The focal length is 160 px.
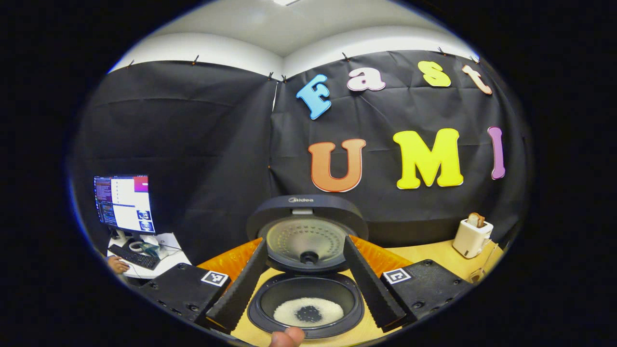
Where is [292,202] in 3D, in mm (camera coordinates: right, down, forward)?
(-20, 42, 203)

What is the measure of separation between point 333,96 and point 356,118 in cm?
23.1

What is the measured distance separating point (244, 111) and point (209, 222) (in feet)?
2.551

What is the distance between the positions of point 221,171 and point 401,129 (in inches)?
36.72

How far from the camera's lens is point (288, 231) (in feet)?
0.800

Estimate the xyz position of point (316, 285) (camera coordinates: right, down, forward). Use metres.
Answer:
(0.020, 0.280, 0.259)

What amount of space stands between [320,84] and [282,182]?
0.744 m

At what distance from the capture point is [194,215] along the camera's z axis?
633 millimetres

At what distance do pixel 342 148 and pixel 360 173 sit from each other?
17.5cm

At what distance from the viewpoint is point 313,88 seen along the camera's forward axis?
0.857m

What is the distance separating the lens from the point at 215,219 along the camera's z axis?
700 mm

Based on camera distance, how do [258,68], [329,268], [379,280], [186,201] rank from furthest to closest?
[258,68], [186,201], [329,268], [379,280]

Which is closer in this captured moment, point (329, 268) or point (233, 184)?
point (329, 268)

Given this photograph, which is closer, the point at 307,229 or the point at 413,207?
the point at 307,229

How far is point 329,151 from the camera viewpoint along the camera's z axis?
2.558 feet

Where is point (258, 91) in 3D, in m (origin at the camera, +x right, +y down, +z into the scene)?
(-0.343, -0.663, 0.893)

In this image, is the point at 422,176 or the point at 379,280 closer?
the point at 379,280

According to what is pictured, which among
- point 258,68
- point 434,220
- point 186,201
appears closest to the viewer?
point 434,220

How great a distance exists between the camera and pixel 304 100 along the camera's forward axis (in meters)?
0.880

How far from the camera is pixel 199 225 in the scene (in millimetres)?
640

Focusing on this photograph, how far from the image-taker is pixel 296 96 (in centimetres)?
91.7

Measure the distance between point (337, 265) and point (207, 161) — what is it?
791 millimetres

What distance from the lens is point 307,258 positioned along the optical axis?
0.869 feet
